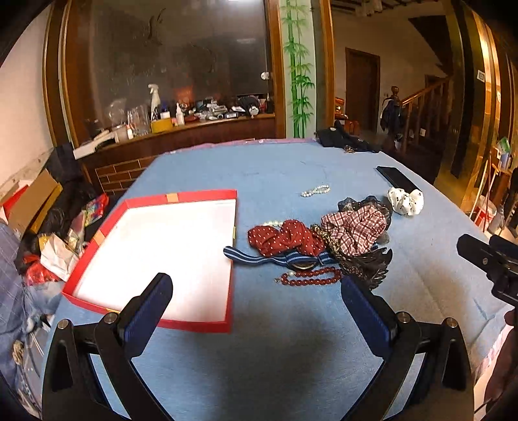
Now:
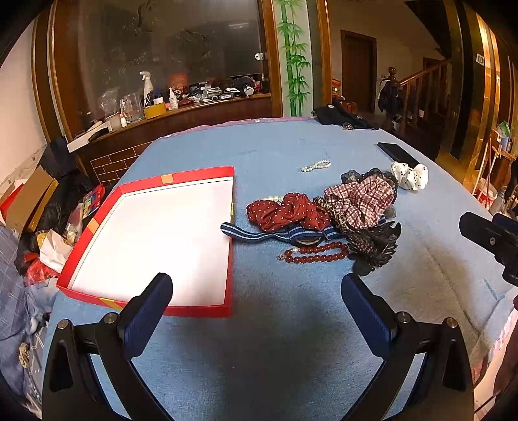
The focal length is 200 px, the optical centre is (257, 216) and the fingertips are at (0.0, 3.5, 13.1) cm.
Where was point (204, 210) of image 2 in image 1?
[207, 230]
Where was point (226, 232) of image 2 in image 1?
[228, 255]
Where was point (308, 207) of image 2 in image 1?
[304, 235]
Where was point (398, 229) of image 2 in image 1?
[389, 255]
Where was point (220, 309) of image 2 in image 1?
[220, 325]
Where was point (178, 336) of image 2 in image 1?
[180, 347]
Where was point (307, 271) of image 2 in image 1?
[302, 293]
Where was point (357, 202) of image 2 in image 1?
[351, 230]
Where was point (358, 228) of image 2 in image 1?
[350, 255]
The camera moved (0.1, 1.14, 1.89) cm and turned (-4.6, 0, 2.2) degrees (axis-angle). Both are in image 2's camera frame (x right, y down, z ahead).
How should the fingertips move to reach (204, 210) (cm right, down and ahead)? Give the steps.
In image 1: (207, 230)
Lens distortion: small
With the camera's turn undone = (207, 230) rotated by (4.6, 0, -2.2) degrees = (207, 216)
Parallax in y = 216 − 210 = 6 px, too small to triangulate
Depth by eye ≈ 30.6 cm
Right of the camera ≈ -8.3 cm
Down from the camera ≈ -1.0 cm
Offset = (right, down, depth) − fingertips = (-8.3, -1.0, 30.6) − (0.0, 3.5, 13.1) = (-8.3, -4.5, 17.5) cm
Between the fingers? no
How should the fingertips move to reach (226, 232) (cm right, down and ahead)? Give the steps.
In image 1: (228, 255)
Lens distortion: small
With the camera's turn undone = (228, 255) rotated by (4.6, 0, -2.2) degrees = (230, 240)
Parallax in y = 240 − 232 = 8 px, too small to triangulate
Depth by eye ≈ 22.3 cm
Right of the camera = (x − centre x) × depth ÷ focal length = (226 − 257) × 22.3 ÷ 200 = -3.5 cm
Down from the camera = (y − centre y) × depth ÷ focal length = (232 − 216) × 22.3 ÷ 200 = 1.8 cm
Offset = (right, down, depth) − fingertips = (-3.5, 1.8, 22.3) − (0.0, 3.5, 13.1) = (-3.5, -1.7, 9.2) cm
Between the fingers? no
